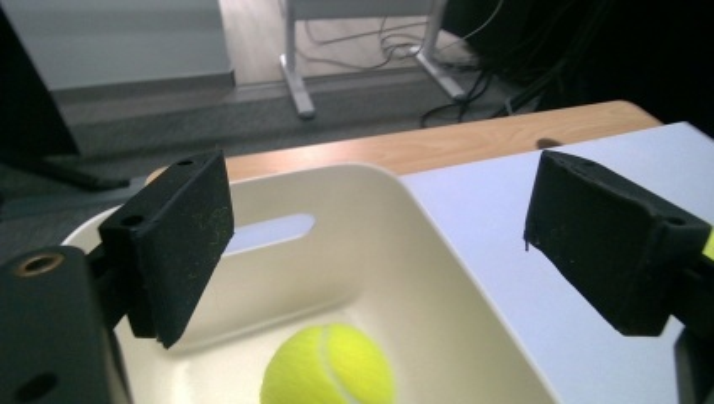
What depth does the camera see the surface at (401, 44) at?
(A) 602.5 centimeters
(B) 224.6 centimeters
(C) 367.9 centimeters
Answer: B
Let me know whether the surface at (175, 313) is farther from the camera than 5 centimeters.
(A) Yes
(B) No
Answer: A
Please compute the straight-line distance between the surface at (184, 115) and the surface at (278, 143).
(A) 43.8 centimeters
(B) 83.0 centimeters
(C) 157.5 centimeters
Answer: A
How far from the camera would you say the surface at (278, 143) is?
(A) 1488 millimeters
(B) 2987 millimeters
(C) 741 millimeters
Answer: A
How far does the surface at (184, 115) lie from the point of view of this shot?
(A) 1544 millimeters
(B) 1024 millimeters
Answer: A
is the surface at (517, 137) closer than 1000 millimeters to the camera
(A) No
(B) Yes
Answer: B
